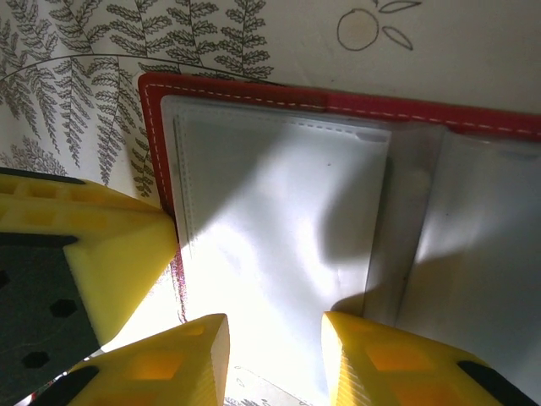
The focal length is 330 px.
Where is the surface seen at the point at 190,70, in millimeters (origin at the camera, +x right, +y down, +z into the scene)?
(-23, -37, 91)

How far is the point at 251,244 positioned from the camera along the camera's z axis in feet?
0.333

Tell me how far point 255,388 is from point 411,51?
0.463 ft

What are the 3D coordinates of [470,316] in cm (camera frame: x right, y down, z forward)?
(4.7, 2.7, 7.8)

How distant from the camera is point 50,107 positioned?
0.132 m

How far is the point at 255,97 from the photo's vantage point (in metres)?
0.084

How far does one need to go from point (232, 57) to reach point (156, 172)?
49 millimetres

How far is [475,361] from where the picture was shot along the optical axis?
0.206 ft

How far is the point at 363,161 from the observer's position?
0.240ft

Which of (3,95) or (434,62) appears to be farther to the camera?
(3,95)

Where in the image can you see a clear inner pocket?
[279,203]

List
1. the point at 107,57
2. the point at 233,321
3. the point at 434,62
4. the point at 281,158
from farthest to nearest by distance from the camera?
the point at 233,321 > the point at 107,57 > the point at 281,158 > the point at 434,62

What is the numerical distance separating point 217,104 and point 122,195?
5.5cm

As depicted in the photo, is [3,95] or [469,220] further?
[3,95]

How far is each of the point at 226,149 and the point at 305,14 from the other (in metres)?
0.038

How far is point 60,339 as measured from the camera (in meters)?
0.089

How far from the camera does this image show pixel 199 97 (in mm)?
92

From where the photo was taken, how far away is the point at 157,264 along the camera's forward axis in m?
0.111
